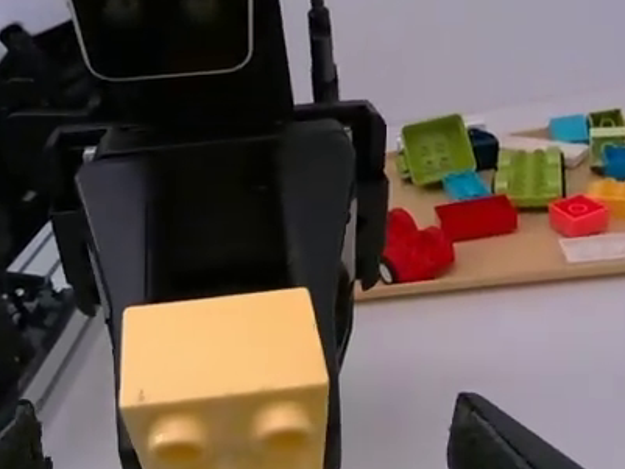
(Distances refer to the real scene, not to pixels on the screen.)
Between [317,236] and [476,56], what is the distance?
0.720 m

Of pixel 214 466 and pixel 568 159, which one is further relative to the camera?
pixel 568 159

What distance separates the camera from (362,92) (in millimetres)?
827

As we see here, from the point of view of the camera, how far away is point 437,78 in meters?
0.812

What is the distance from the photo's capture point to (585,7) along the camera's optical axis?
29.97 inches

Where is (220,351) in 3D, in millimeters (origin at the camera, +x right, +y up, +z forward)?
(-15, -19, 98)

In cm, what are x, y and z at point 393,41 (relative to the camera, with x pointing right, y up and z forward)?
(10.3, 24.9, 79.2)

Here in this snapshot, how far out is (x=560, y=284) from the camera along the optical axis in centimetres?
49.1

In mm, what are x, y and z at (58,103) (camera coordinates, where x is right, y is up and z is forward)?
(-110, 57, 253)

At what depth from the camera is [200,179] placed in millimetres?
167

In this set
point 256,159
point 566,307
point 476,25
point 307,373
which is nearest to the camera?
point 307,373

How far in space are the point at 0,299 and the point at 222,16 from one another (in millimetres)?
363

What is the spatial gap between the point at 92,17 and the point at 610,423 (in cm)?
36.4

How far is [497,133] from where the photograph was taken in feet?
2.473

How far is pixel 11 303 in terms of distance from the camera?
0.510m

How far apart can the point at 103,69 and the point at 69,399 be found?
39.3cm

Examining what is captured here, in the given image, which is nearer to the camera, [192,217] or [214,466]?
[214,466]

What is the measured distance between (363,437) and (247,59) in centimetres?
30.3

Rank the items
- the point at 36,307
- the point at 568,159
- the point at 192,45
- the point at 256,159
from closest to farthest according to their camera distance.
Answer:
the point at 192,45, the point at 256,159, the point at 36,307, the point at 568,159

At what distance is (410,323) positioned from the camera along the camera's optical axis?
48.3 centimetres

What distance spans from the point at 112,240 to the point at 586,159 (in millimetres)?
593

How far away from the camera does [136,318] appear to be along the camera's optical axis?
0.332 ft

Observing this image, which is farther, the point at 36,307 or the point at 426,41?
the point at 426,41
